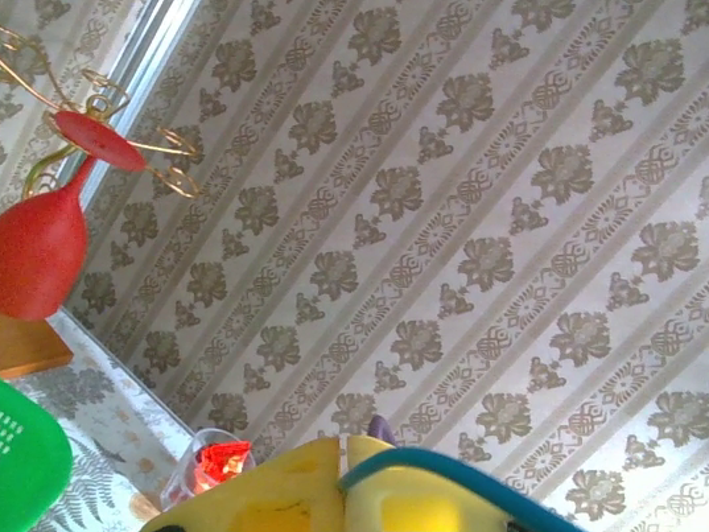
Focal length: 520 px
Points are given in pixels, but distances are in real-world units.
How long would a straight line from point [275, 524] to point [399, 232] be?
About 59.7 centimeters.
Is it point [441, 470] or point [153, 431] that's closer to the camera?
Point [441, 470] is nearer the lens.
What's the depth of point [214, 62] in this frame?
I'd estimate 69.8 centimeters.
am i right that point [328, 264] is further from camera than point [275, 524]
True or false?
true
Work out how far point [622, 328] is from the camera's viewpoint.
Its depth is about 60.4 centimeters.
